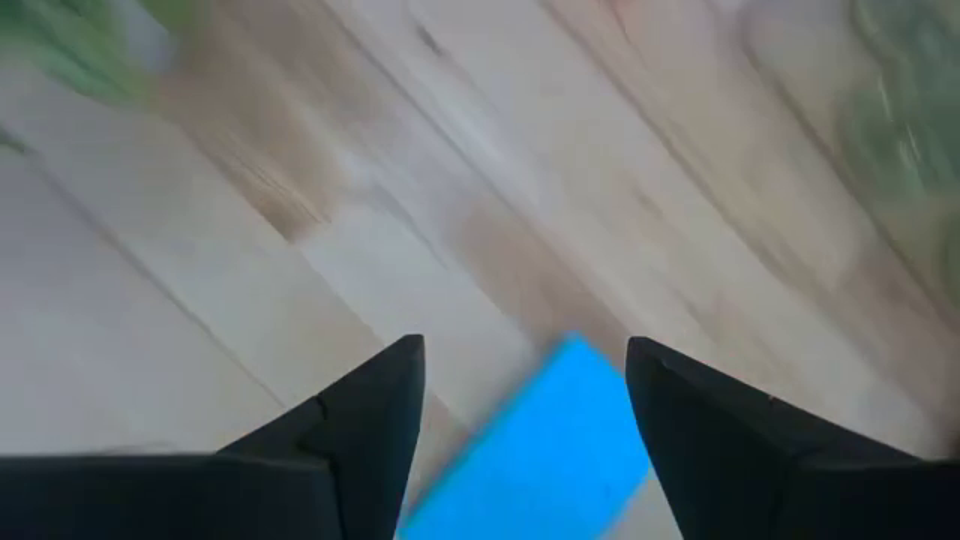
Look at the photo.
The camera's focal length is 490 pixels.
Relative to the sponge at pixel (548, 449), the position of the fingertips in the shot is higher.
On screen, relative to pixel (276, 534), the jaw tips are higher.
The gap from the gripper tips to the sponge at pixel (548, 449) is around 11.1 cm.
